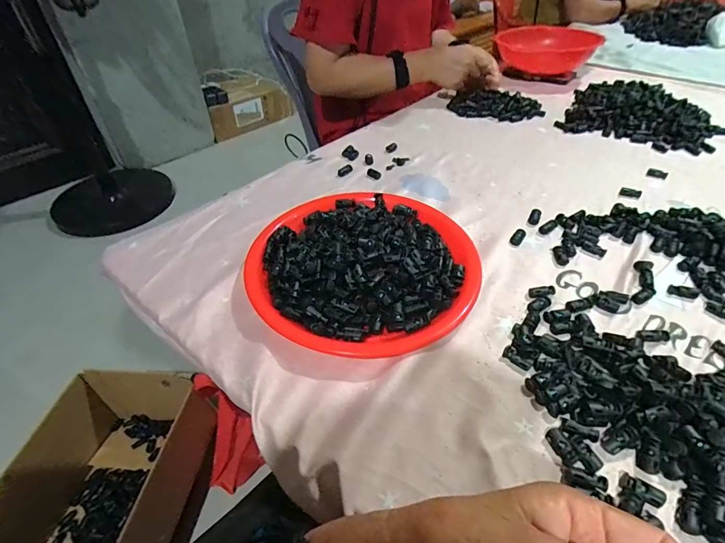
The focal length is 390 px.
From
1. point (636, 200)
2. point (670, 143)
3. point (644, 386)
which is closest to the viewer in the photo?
point (644, 386)

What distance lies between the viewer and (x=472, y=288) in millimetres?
420

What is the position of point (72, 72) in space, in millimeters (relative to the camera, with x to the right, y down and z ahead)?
(-915, -629, 1243)

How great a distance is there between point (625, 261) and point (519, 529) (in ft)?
1.348

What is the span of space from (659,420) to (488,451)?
0.139m

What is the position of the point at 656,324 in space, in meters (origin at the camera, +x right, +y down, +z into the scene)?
(0.303, 0.055, 0.406)

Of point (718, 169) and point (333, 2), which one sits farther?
point (333, 2)

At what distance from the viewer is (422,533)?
181mm

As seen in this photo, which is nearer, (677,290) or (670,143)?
(677,290)

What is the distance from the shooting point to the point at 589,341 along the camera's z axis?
37.0cm

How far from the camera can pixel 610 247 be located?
1.610ft

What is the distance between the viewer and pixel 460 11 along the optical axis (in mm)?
2028

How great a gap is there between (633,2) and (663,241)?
1.152m

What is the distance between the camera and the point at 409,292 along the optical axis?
16.31 inches

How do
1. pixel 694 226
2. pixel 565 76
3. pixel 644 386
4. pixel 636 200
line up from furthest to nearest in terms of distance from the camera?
1. pixel 565 76
2. pixel 636 200
3. pixel 694 226
4. pixel 644 386

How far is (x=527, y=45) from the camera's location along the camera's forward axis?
2.971ft

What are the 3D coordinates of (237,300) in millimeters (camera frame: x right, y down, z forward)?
(-135, 31, 427)

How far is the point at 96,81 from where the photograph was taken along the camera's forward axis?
1.264 m

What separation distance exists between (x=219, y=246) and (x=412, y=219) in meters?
0.247

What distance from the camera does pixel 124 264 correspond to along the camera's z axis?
18.67 inches

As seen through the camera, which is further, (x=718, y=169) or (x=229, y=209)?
(x=718, y=169)

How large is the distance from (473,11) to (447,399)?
228.8 centimetres

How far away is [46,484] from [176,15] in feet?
4.891
